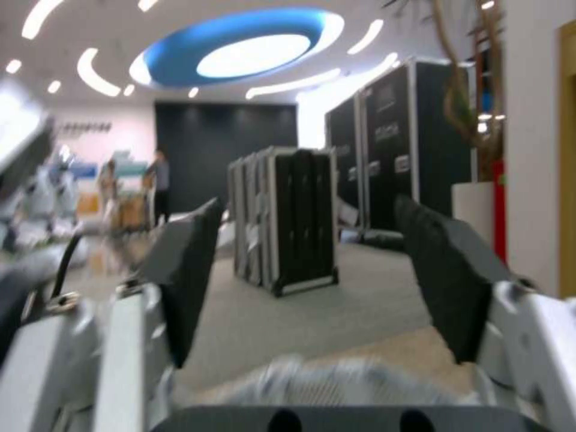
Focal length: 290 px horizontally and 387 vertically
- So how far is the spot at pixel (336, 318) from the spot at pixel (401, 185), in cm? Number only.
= 154
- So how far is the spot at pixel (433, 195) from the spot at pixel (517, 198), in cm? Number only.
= 125
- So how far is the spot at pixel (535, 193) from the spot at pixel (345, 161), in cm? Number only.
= 212
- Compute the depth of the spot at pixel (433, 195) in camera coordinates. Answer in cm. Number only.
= 263
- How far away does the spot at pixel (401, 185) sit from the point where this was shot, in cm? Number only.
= 265
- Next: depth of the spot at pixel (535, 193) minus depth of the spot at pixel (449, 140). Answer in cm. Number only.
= -132
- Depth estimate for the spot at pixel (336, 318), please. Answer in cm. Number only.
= 148
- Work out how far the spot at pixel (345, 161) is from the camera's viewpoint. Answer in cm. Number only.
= 335
